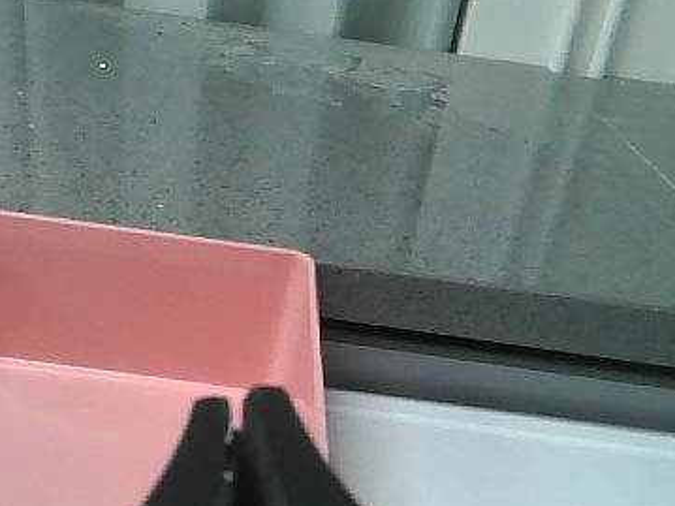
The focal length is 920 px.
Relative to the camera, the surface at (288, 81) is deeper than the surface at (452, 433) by 34.5 cm.
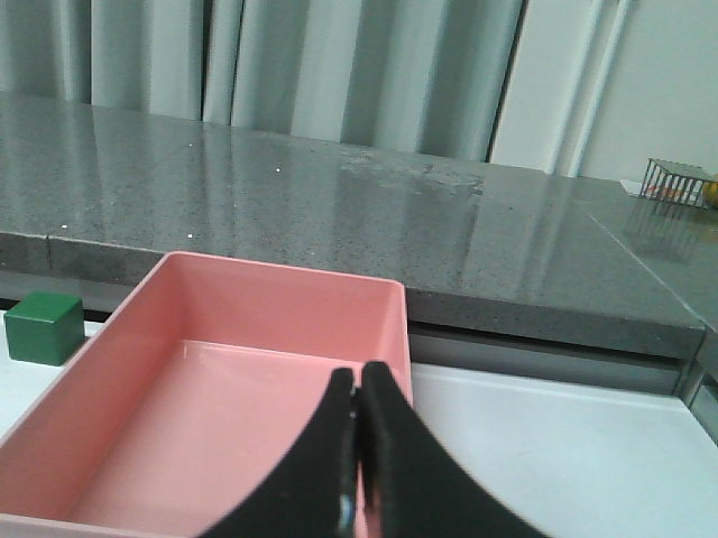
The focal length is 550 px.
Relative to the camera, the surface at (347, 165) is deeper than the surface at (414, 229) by 27.4 cm.
